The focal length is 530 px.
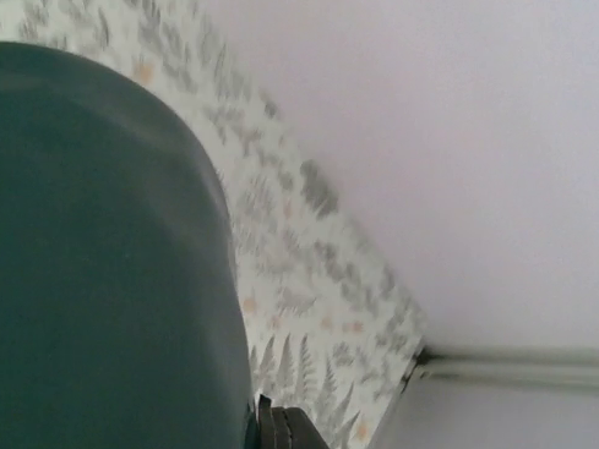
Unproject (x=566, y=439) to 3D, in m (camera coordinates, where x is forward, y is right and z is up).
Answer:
(0.460, 0.221, -0.181)

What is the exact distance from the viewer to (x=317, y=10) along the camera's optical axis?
1.315 ft

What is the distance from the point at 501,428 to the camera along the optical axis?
502mm

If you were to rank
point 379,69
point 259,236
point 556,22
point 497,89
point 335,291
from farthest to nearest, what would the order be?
point 335,291 > point 259,236 > point 379,69 > point 497,89 > point 556,22

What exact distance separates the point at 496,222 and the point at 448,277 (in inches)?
3.49

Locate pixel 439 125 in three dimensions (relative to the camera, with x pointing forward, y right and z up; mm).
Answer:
(416, 103, 74)

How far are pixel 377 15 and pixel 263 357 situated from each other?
27.1 centimetres

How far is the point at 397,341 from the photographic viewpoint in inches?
21.40

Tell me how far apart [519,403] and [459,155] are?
251 mm

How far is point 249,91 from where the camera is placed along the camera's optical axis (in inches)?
18.40

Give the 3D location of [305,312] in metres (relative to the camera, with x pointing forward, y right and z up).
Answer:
(0.467, 0.004, -0.078)

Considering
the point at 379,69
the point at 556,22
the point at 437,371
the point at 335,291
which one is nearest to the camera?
the point at 556,22

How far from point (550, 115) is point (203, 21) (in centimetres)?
27.5

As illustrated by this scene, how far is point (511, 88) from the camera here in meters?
0.370

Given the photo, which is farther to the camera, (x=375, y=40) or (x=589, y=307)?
(x=589, y=307)

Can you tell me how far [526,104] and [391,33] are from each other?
0.335 feet

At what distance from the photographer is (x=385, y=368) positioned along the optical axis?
52.5 cm

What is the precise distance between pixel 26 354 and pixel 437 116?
388mm

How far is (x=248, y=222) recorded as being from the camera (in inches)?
17.35

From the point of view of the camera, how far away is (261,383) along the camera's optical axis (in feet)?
1.384

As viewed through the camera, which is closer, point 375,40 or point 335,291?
point 375,40

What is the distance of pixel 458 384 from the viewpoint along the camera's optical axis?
0.566m

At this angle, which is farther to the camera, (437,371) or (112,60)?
(437,371)
